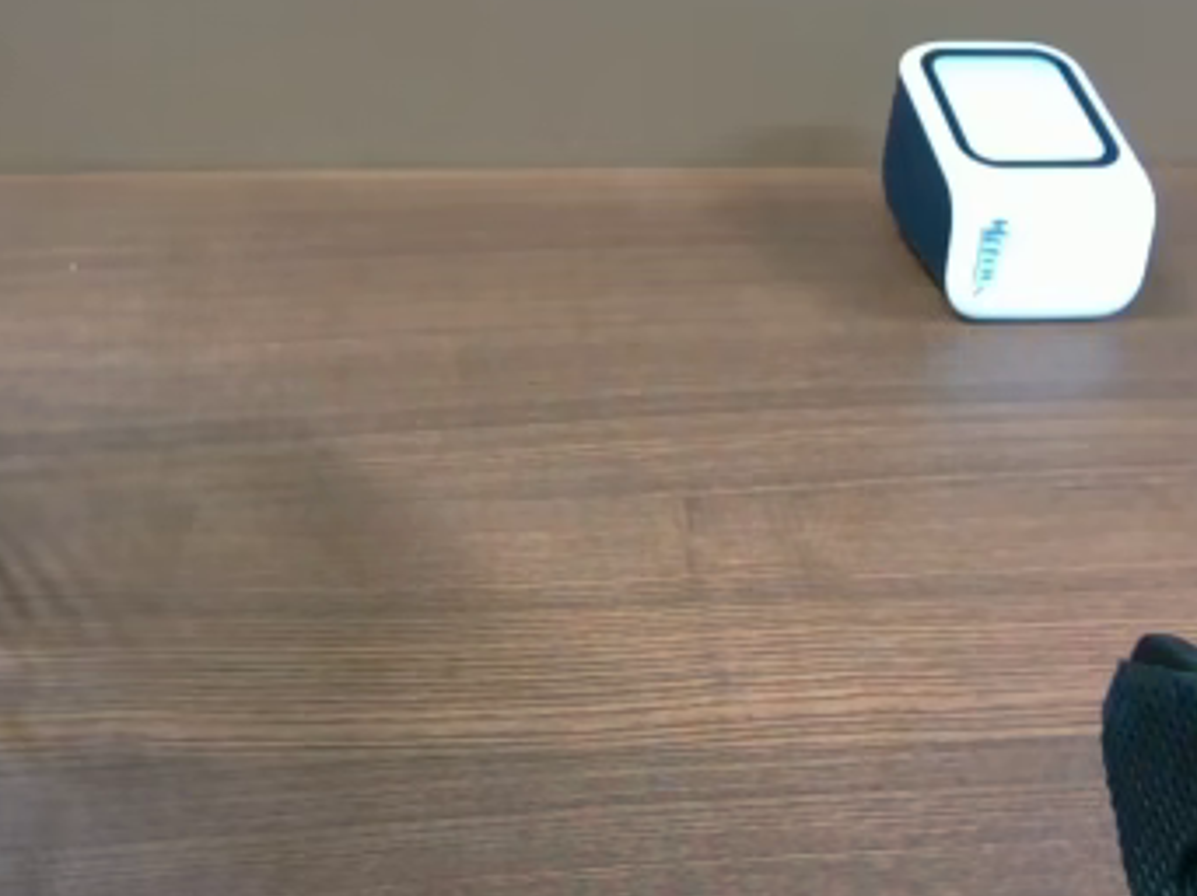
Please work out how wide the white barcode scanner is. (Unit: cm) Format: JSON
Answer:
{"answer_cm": 11.4}
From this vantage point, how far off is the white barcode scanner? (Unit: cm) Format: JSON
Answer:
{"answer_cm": 47.2}
